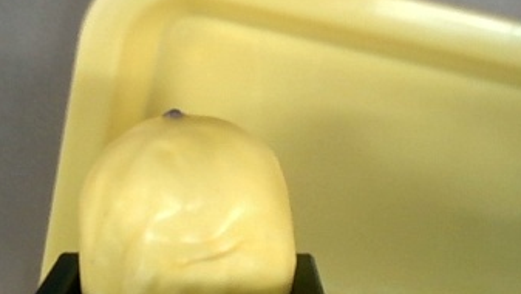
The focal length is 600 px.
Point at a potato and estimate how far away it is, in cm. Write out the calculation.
Location: (181, 234)
Edge pixels: (81, 277), (289, 289)
Apparent size = sqrt((289 - 81)**2 + (289 - 277)**2) = 208 px
Real size ~ 4.8 cm
Distance = focal length * real size / apparent size = 600 * 4.8 / 208 = 13.8 cm
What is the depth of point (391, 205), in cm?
23.8
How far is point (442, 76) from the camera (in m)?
0.228
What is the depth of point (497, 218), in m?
0.237
